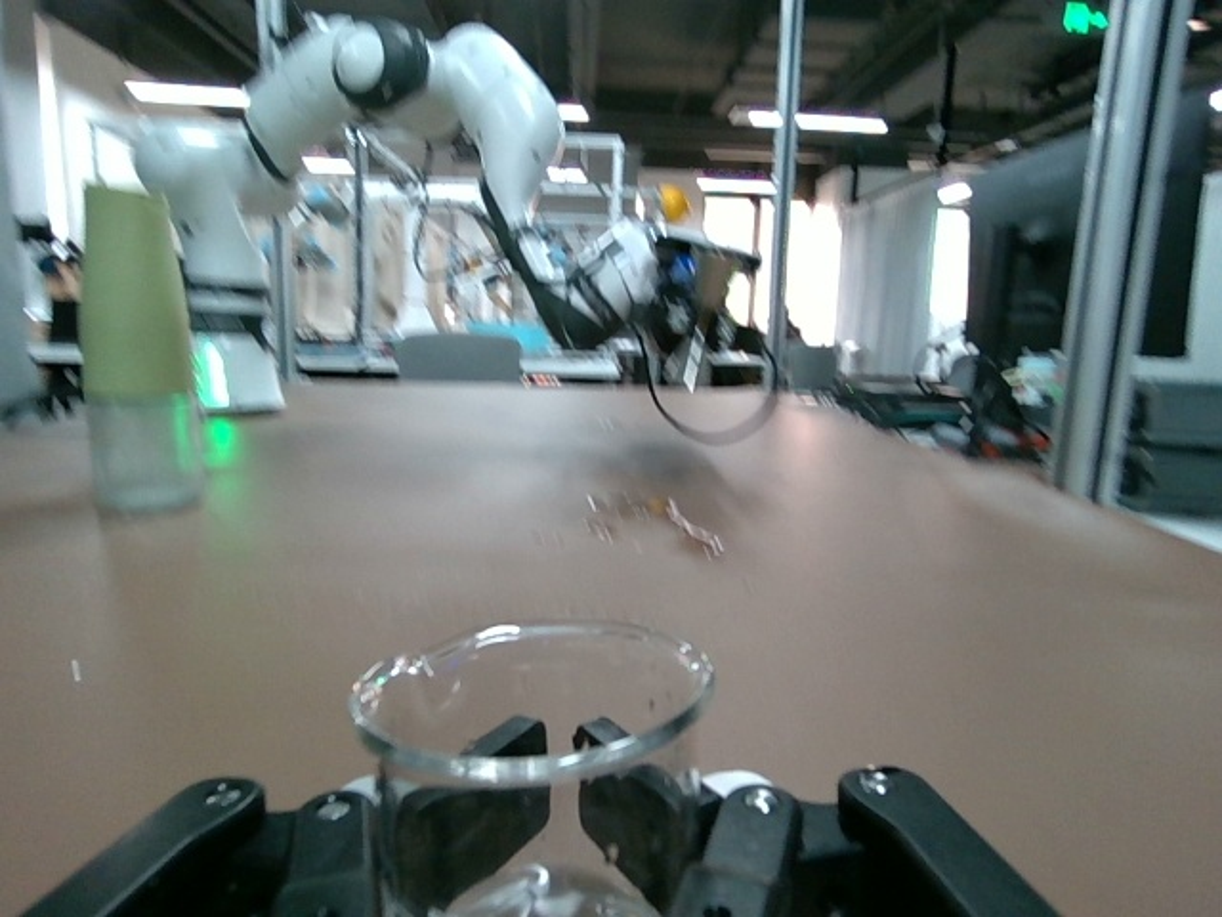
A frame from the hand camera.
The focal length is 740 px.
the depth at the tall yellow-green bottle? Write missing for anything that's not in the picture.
approximately 520 millimetres
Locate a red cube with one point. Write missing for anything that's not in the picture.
missing
